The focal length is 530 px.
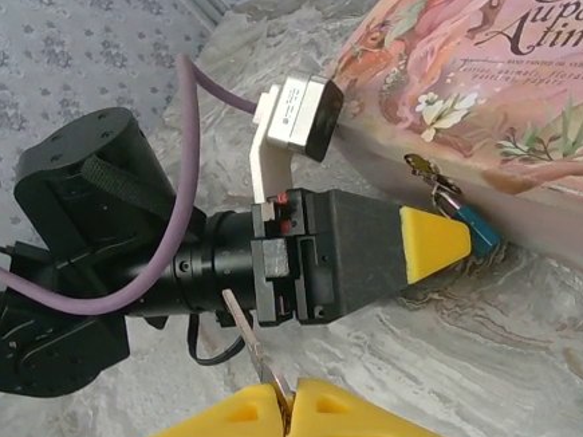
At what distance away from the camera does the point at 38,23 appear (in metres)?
0.709

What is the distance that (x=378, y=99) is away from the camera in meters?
0.298

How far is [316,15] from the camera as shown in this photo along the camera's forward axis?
618mm

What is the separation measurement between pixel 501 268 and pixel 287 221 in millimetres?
128

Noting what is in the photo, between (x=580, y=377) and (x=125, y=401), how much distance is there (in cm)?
35.6

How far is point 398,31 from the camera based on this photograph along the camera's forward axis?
1.061ft

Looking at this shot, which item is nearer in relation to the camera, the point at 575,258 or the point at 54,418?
the point at 575,258

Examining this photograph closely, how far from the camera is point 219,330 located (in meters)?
0.421

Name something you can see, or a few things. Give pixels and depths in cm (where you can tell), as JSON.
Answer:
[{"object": "thin silvery key", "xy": [251, 331]}, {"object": "padlock", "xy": [479, 228], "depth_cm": 26.1}]

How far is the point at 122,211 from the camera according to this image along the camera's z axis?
0.797 feet

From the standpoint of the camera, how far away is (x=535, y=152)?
0.211m

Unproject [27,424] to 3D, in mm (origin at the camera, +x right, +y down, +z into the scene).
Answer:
(-273, 213, 533)

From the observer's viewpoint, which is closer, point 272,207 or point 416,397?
point 272,207

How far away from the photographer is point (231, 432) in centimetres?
7.4

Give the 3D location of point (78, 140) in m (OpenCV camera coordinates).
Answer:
(-0.101, -0.037, 0.245)

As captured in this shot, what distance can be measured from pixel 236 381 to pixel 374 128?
0.207 m

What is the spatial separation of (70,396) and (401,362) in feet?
1.194

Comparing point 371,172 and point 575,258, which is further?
point 371,172
